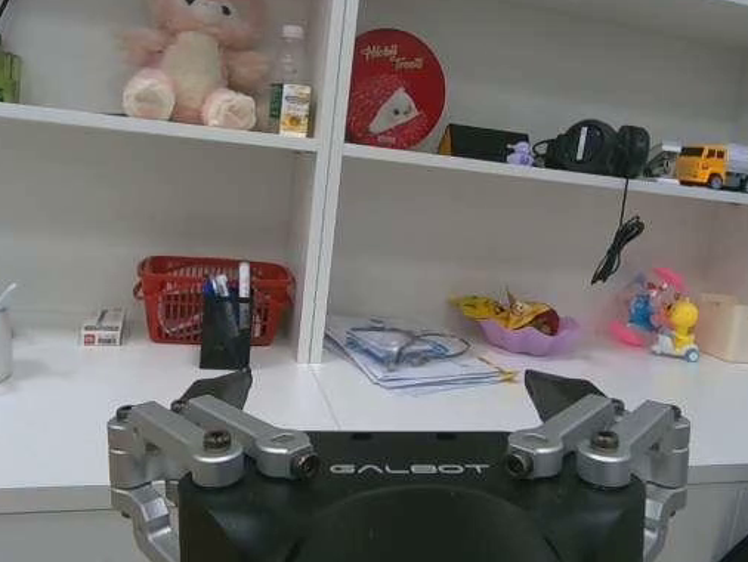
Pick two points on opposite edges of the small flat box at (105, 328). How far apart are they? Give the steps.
True size: about 6.2 cm
Endpoints: (82, 328), (124, 328)
Size in the image = 124 - 82 = 42 px
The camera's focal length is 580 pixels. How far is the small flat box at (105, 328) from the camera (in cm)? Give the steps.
Distance = focal length * true size / size in the image = 580 * 6.2 / 42 = 85.6 cm
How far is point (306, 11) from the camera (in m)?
1.04
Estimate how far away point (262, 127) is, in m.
0.97
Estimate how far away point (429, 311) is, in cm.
119.9
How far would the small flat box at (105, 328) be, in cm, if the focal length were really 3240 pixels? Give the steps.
Distance = focal length * true size / size in the image = 3240 * 6.2 / 42 = 478.3 cm
